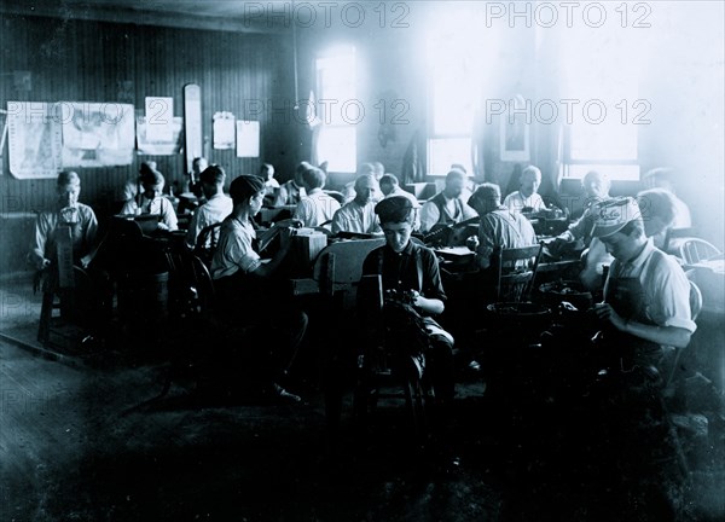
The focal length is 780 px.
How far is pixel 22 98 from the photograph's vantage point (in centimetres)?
1072

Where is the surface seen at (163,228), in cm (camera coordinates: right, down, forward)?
(-173, -28, 677)

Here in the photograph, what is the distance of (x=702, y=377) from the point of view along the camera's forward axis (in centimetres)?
412

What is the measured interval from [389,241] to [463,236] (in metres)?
2.23

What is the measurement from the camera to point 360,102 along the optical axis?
1176cm

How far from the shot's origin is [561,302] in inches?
155

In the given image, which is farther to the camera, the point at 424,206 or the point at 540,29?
the point at 540,29

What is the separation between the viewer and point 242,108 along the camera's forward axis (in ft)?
41.9

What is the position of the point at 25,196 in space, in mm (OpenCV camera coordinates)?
(-4680, -899, 10797)

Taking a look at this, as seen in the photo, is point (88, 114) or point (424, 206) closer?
point (424, 206)

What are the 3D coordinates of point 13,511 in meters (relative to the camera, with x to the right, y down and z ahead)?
(-1.48, 1.06, 3.29)

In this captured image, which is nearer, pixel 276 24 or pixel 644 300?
pixel 644 300

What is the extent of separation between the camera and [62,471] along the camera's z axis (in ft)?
12.1

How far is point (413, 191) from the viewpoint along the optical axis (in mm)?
9883

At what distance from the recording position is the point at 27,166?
1077 centimetres

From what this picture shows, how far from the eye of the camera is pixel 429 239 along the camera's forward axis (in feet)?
19.5

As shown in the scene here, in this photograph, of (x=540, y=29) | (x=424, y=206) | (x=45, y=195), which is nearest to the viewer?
(x=424, y=206)

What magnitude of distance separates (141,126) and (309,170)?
213 inches

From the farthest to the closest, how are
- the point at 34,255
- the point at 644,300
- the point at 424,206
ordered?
the point at 424,206 > the point at 34,255 > the point at 644,300

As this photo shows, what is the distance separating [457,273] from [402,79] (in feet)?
20.3

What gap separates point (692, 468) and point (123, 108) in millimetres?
10004

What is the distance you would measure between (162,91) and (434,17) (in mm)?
4415

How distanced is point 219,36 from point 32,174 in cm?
366
